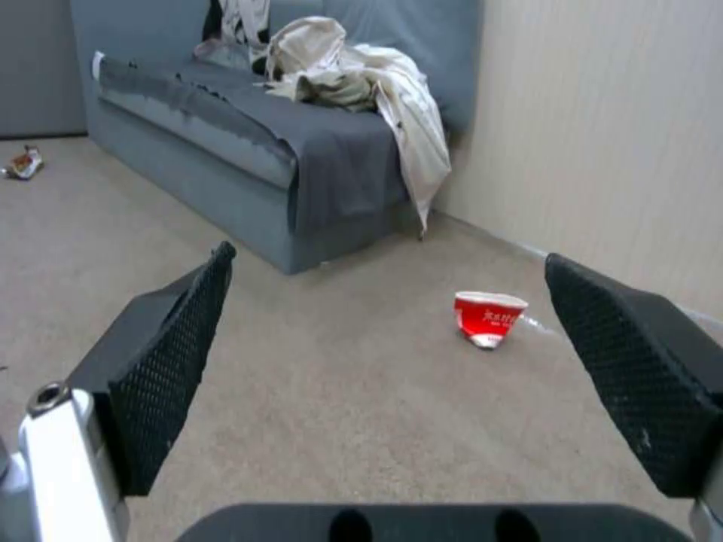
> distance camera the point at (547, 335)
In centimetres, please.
85 centimetres.
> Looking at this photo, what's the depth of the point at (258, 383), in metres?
0.62 metres.
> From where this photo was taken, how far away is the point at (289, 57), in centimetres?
128 centimetres.
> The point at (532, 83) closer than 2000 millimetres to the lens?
Yes.
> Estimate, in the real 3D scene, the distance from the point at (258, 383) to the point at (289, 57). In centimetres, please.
98 centimetres.
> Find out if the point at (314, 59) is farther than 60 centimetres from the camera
Yes.
